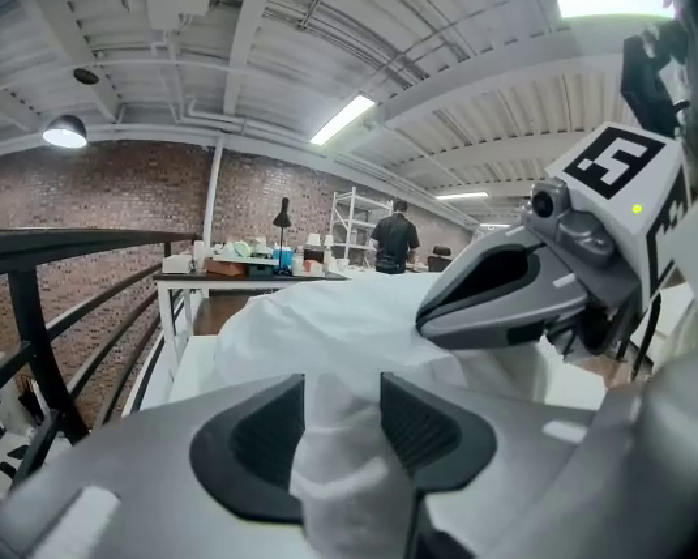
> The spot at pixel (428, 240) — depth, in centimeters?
542.3 cm
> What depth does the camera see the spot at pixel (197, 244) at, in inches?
40.1 in
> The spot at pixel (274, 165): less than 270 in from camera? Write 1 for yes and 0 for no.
1
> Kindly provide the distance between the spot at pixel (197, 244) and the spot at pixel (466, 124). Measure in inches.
137.8 in
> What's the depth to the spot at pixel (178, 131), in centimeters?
180.8 cm
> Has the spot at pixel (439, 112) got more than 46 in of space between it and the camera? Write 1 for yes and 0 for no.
1
